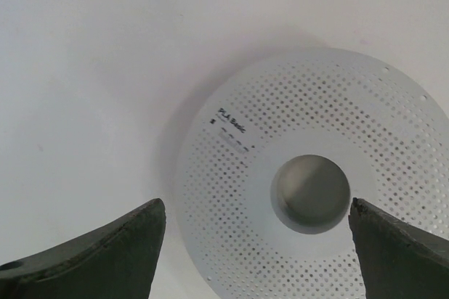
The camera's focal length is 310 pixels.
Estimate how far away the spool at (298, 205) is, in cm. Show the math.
Real size ≈ 19.8 cm
Edge pixels: (213, 289), (420, 86)
Apparent size = √((420 − 213)² + (289 − 86)²) = 290 px
Distance = focal length × real size / apparent size = 310 × 19.8 / 290 = 21.2 cm
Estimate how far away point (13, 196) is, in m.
0.35
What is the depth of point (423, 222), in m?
0.20
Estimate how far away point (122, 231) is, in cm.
10.3
